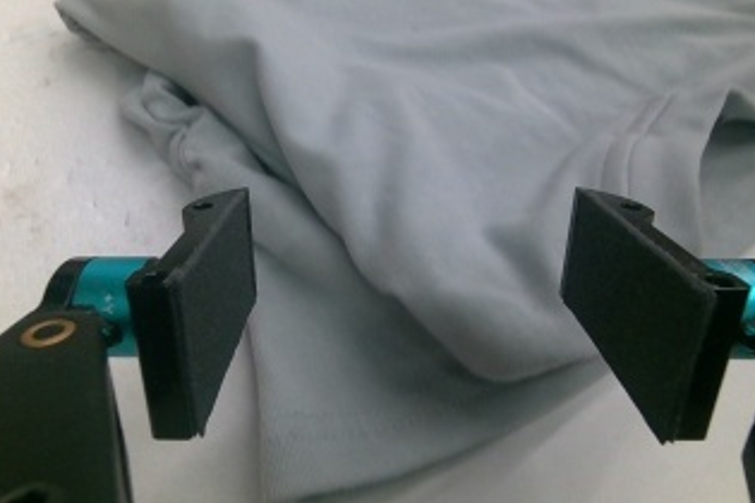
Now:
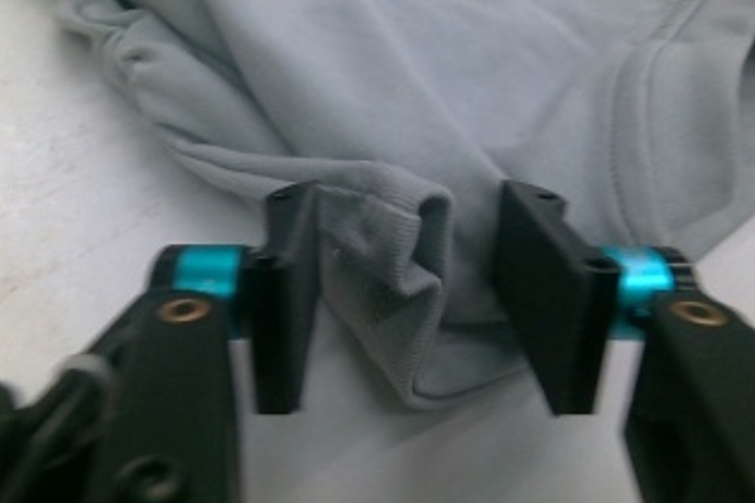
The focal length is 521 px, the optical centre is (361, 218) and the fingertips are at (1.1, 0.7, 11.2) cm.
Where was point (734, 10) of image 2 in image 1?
[694, 111]
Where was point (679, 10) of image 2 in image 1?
[651, 108]
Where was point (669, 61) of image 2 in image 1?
[645, 150]
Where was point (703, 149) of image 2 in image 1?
[674, 223]
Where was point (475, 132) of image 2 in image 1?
[489, 210]
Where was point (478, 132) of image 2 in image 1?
[491, 210]
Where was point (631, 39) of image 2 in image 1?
[613, 131]
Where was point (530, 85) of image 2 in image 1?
[532, 167]
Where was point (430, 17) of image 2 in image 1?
[449, 109]
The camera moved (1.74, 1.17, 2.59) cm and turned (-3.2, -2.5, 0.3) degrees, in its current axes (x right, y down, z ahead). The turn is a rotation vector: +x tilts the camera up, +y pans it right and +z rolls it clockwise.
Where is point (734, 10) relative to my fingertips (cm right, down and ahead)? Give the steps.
Same point in image 1: (694, 111)
Lens distortion: small
With the camera's turn undone = (694, 111) rotated by (3.2, 2.5, -0.3) degrees = (731, 75)
Shift in y = 75 - 10 = 65 px
Pixels from centre = 75 - 218 = -143 px
Depth = (focal length * move down - pixels from centre * move ahead) / shift = (521 * 1.17 - (-143) * 2.59) / 65 = (609.57 - (-370.37)) / 65 = 979.94 / 65 = 15.1 cm
Right of the camera = (x - centre x) * depth / focal length = (734 - 361) * 15.1 / 521 = 10.8 cm
Down from the camera = (y - centre y) * depth / focal length = (10 - 218) * 15.1 / 521 = -6.0 cm
Offset = (right, down, depth) - fingertips = (10.8, -6.0, 15.1) - (1.1, 0.7, 11.2) = (9.7, -6.7, 3.9) cm
Between the fingers? no
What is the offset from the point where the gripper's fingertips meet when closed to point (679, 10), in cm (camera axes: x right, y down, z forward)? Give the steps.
Same point in image 1: (651, 108)
Lens distortion: small
With the camera's turn undone = (651, 108) rotated by (3.2, 2.5, -0.3) degrees = (685, 72)
Shift in y = 72 - 10 = 62 px
Pixels from centre = 72 - 218 = -146 px
Depth = (focal length * move down - pixels from centre * move ahead) / shift = (521 * 1.17 - (-146) * 2.59) / 62 = (609.57 - (-378.14)) / 62 = 987.71 / 62 = 15.9 cm
Right of the camera = (x - centre x) * depth / focal length = (679 - 361) * 15.9 / 521 = 9.7 cm
Down from the camera = (y - centre y) * depth / focal length = (10 - 218) * 15.9 / 521 = -6.3 cm
Offset = (right, down, depth) - fingertips = (9.7, -6.3, 15.9) - (1.1, 0.7, 11.2) = (8.6, -7.0, 4.7) cm
Between the fingers? no
